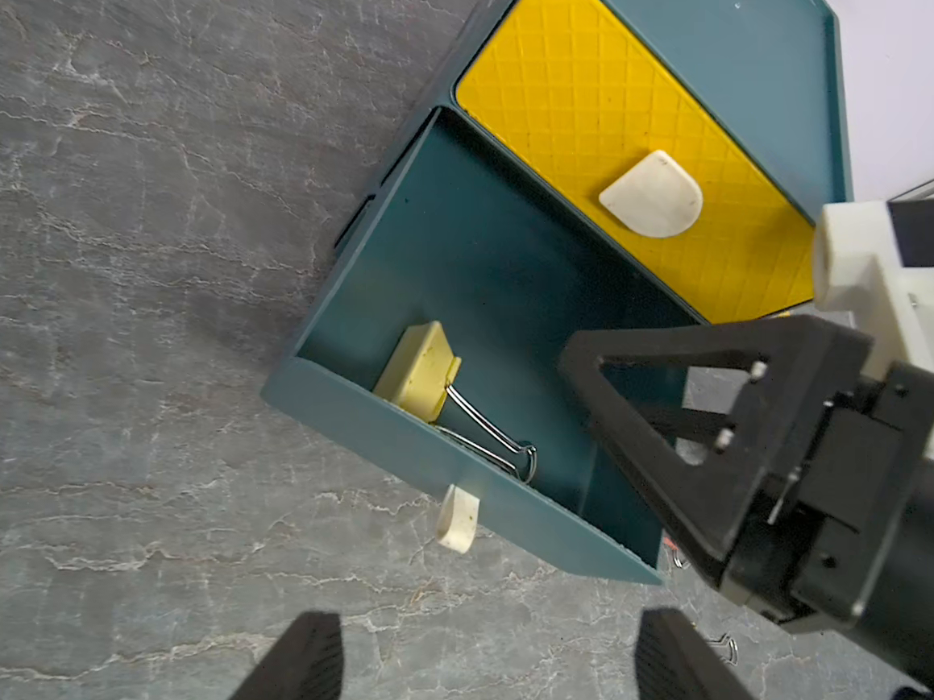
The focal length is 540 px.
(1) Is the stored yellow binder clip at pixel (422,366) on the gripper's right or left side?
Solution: left
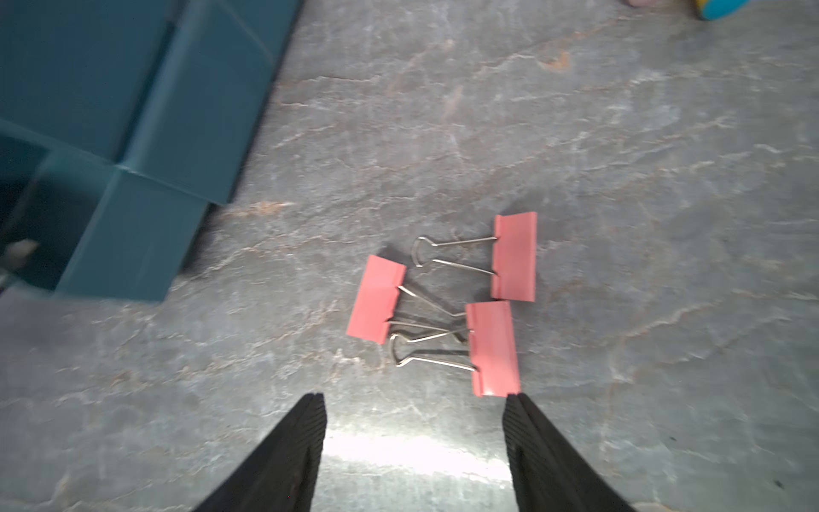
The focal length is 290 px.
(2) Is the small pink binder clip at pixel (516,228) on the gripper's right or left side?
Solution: right
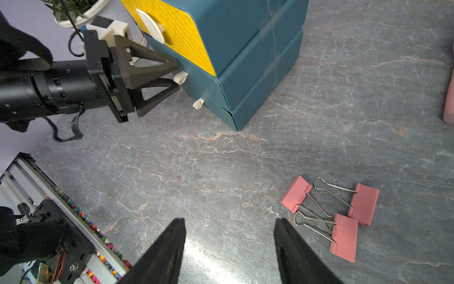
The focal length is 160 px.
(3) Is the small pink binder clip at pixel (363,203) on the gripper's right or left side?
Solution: right
